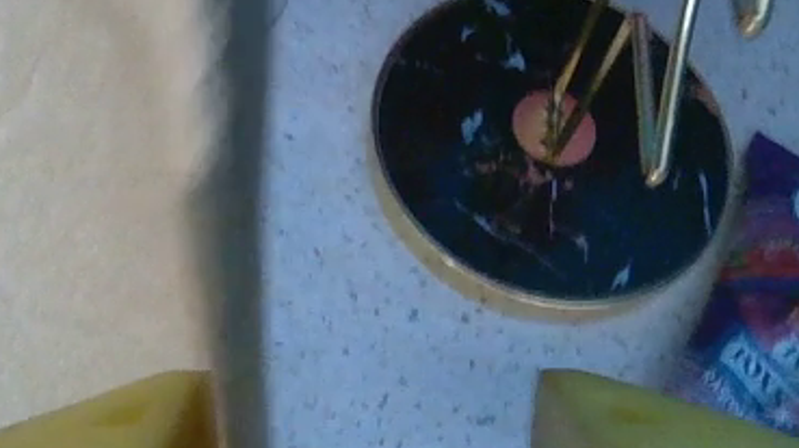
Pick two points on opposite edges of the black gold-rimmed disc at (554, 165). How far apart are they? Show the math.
True size: about 15.0 cm
Edges: (390, 52), (693, 261)
Apparent size = sqrt((693 - 390)^2 + (261 - 52)^2) = 368 px
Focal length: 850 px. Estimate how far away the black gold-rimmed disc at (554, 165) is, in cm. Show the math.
Distance = focal length * true size / apparent size = 850 * 15.0 / 368 = 34.6 cm
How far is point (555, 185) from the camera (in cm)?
34.2
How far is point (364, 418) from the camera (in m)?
0.309
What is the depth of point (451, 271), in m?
0.328
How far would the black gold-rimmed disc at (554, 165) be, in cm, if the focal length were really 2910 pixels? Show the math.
Distance = focal length * true size / apparent size = 2910 * 15.0 / 368 = 118.6 cm
